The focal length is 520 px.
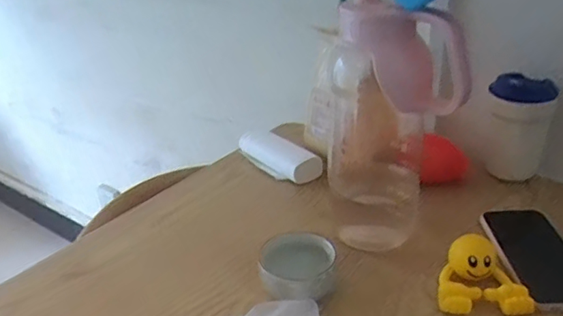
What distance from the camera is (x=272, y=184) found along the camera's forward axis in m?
0.765

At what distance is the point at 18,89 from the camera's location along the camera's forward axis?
5.256 feet

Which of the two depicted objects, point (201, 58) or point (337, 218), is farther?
point (201, 58)

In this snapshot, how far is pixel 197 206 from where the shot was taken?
0.717m

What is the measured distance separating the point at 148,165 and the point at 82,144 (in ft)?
0.992

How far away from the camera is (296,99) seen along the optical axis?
1021mm

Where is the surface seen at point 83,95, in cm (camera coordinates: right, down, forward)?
(-54.1, -17.2, 141.2)

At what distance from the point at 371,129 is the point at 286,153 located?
21.2cm

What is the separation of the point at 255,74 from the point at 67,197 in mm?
943

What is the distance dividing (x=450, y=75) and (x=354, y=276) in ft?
0.778

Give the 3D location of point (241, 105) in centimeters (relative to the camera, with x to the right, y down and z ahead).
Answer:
(-8.7, -11.3, 112.2)

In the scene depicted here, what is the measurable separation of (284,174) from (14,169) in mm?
1525

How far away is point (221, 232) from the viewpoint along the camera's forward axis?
0.670 metres

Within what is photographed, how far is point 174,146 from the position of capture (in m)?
1.278

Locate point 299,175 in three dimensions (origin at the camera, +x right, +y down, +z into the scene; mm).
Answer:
(26, 25, 750)

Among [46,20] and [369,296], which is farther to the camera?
[46,20]

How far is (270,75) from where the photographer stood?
1044 mm

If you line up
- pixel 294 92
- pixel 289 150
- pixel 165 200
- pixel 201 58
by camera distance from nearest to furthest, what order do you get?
pixel 165 200 → pixel 289 150 → pixel 294 92 → pixel 201 58

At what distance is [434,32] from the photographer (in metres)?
0.490

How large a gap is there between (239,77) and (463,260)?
26.67 inches

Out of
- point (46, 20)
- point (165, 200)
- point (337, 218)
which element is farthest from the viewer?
point (46, 20)

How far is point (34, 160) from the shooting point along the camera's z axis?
174.5 cm

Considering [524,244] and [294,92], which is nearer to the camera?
[524,244]
